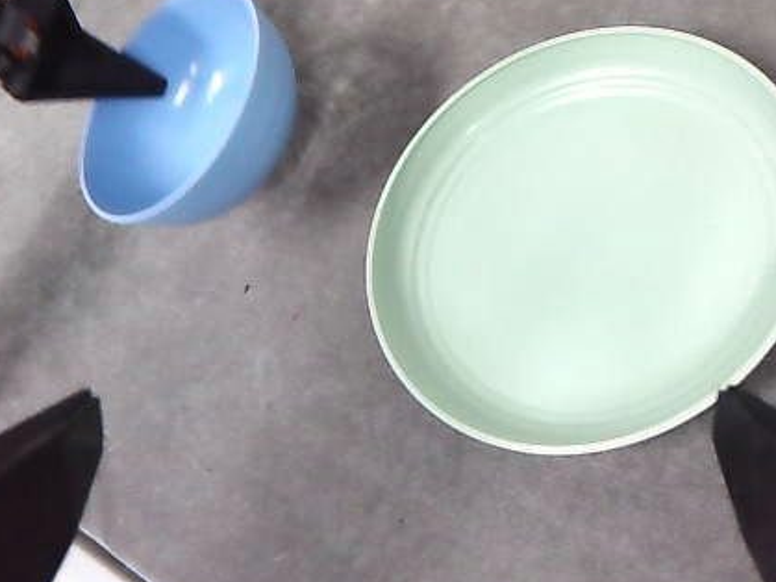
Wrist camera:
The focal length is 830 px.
Query: Please estimate how far the blue bowl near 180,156 lies ahead of the gripper tips along its pointing axis.
Result: About 0.364 meters
Query: Left/right offset of the plate near 597,227 with respect to the end effector?
Result: 0.084 meters right
Query: Tell me how much farther the gripper must advance to line up with the plate near 597,227.
Result: About 0.238 meters
Query: Align with the blue bowl: left or right?
Result: Left
